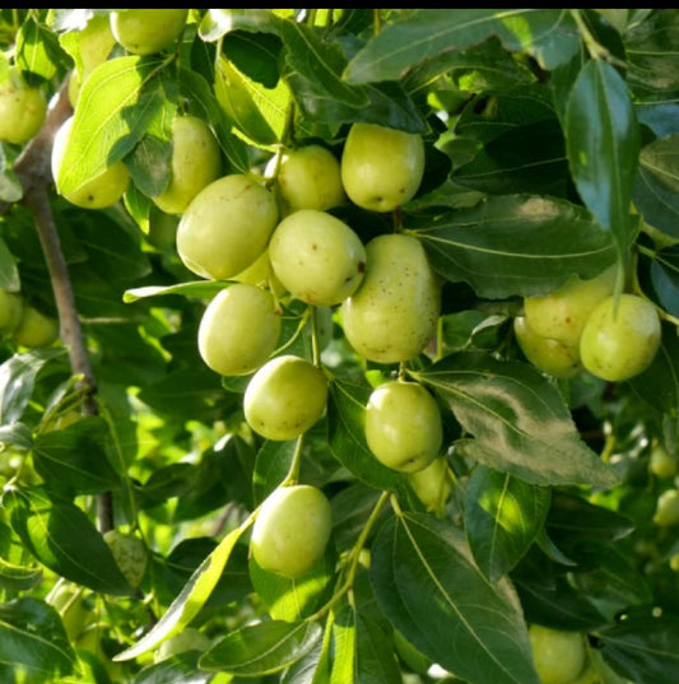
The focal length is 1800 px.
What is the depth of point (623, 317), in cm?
53.8
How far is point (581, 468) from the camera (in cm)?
54.2
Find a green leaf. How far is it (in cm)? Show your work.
Pixel: (463, 33)
Edges: (350, 61), (572, 26)
Span in pixels = √((572 − 350)² + (61 − 26)²) = 225 px
True span ≈ 5.8 cm
Distance from the camera = focal length × true span ÷ span in pixels = 1800 × 5.8 ÷ 225 = 46.4 cm
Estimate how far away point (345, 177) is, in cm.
54.3
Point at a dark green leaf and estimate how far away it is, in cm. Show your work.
Pixel: (514, 420)
Edges: (437, 362), (613, 484)
Span in pixels = √((613 − 437)² + (484 − 362)²) = 214 px
True span ≈ 6.7 cm
Distance from the camera = focal length × true span ÷ span in pixels = 1800 × 6.7 ÷ 214 = 56.4 cm
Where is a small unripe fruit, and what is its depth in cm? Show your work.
Pixel: (292, 530)
Edges: (271, 571), (314, 487)
Span in pixels = √((314 − 271)² + (571 − 487)²) = 94 px
True span ≈ 3.0 cm
Distance from the camera = focal length × true span ÷ span in pixels = 1800 × 3.0 ÷ 94 = 57.4 cm
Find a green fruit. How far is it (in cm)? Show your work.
Pixel: (393, 301)
Edges: (381, 362), (405, 235)
Span in pixels = √((405 − 381)² + (362 − 235)²) = 129 px
True span ≈ 3.9 cm
Distance from the camera = focal length × true span ÷ span in pixels = 1800 × 3.9 ÷ 129 = 54.4 cm
